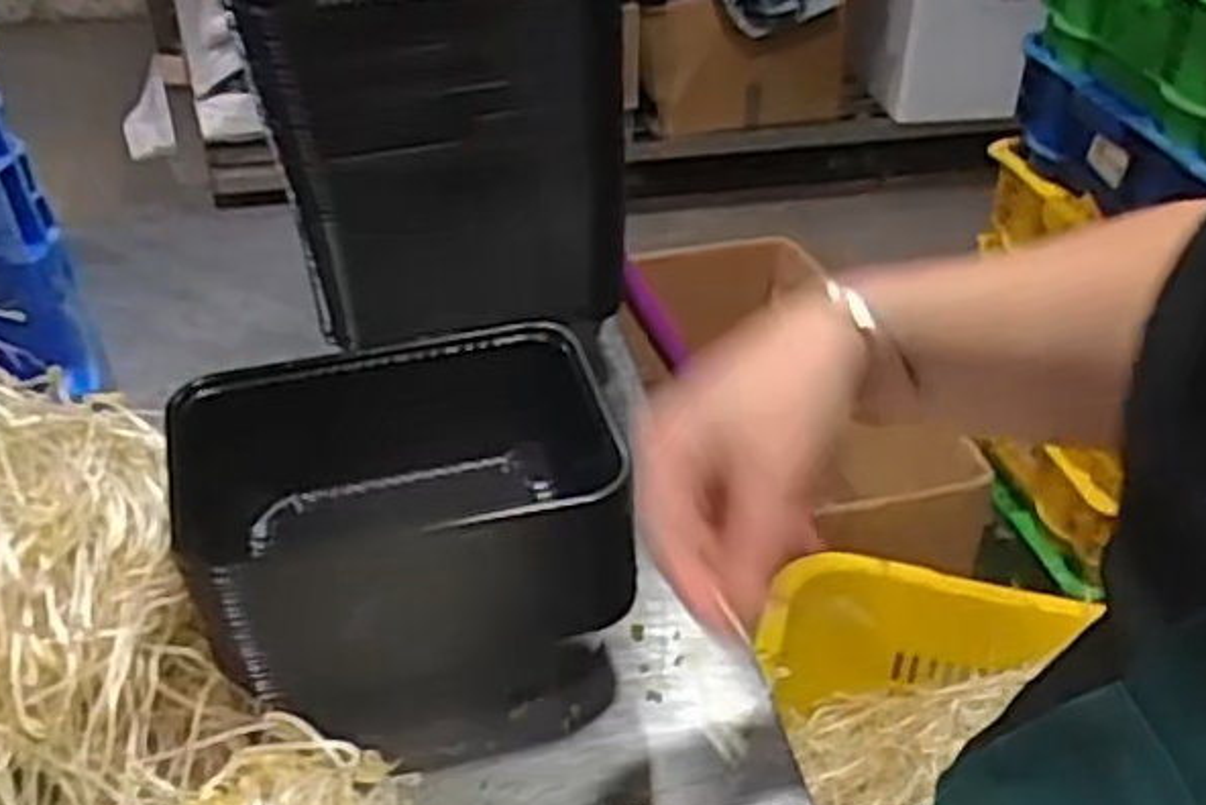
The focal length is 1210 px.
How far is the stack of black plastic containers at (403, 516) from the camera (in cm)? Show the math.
Edge pixels: (171, 542), (635, 542)
Actual span ≈ 20.9 cm
Span in the image = 635 - 171 = 464 px
Distance from the camera = focal length · actual span / span in the image = 1210 · 20.9 / 464 = 54.5 cm
